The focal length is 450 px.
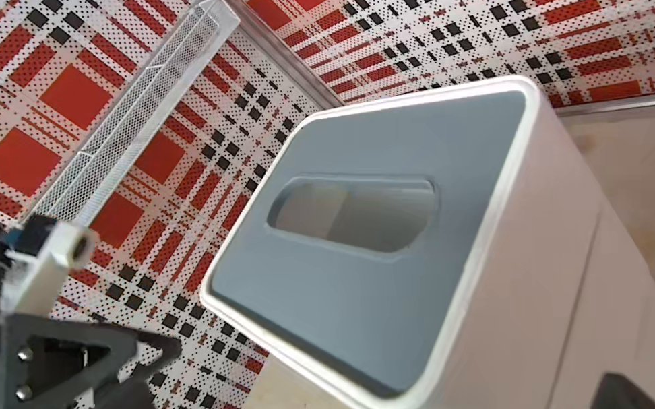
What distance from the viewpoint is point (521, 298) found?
14.6 centimetres

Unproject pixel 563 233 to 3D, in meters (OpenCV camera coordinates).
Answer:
(0.087, 0.009, 0.161)

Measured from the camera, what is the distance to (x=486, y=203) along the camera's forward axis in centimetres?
14.7

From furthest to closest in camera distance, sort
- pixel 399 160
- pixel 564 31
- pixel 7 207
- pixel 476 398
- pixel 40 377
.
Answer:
1. pixel 7 207
2. pixel 564 31
3. pixel 40 377
4. pixel 399 160
5. pixel 476 398

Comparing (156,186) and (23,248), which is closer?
(23,248)

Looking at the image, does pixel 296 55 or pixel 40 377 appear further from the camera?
pixel 296 55

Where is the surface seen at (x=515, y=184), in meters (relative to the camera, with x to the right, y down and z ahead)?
(0.061, -0.006, 0.141)

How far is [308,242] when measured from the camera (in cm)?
21.0

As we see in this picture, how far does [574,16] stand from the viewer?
0.535 metres

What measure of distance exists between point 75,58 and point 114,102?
0.265 feet

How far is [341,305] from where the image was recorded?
170 mm

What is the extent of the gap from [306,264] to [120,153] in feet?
2.019

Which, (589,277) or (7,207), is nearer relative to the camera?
(589,277)

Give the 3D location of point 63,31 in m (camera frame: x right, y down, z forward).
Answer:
(-0.400, -0.250, 0.703)

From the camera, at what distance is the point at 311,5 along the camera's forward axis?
740 mm

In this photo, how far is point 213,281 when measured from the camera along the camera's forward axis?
0.851 feet

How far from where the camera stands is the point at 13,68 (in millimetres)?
673

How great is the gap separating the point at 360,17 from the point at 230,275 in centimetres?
57.5

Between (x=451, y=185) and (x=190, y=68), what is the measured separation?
62.9 cm

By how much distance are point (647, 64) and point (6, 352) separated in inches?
27.89

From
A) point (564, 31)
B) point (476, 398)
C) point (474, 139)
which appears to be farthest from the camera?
point (564, 31)

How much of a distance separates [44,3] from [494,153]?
30.14 inches

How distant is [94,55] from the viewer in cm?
72.8
